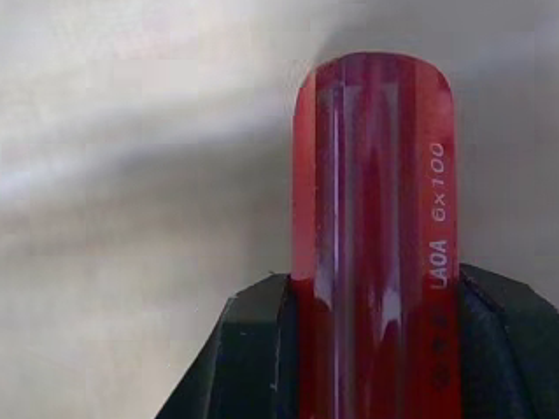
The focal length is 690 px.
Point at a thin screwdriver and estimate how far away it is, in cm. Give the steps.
Location: (377, 335)
Edges: (301, 352), (457, 349)
Apparent size = √((457 − 301)² + (352 − 349)²) = 156 px
Real size ≈ 2.0 cm
Distance = focal length × real size / apparent size = 690 × 2.0 / 156 = 8.8 cm
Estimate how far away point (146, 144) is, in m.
0.12
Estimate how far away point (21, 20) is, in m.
0.12
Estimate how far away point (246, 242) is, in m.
0.11
